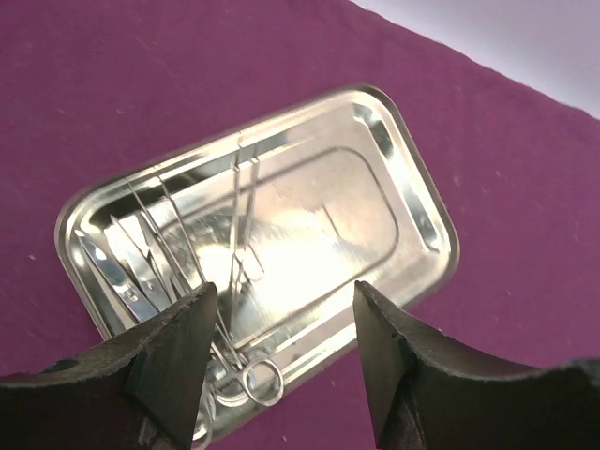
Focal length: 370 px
Sideways move to line up with the cloth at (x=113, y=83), please.
Best guess: 11.2 cm to the left.
What is the remaining forward travel for the fingers to reach the cloth?
14.0 cm.
